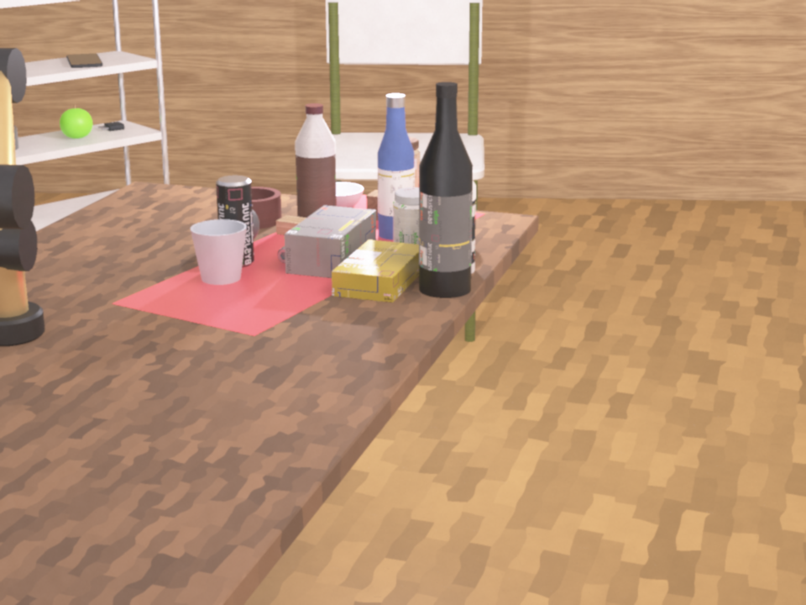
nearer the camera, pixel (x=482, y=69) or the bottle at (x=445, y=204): the bottle at (x=445, y=204)
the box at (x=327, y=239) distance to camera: 1.98 m
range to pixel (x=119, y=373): 1.66 m
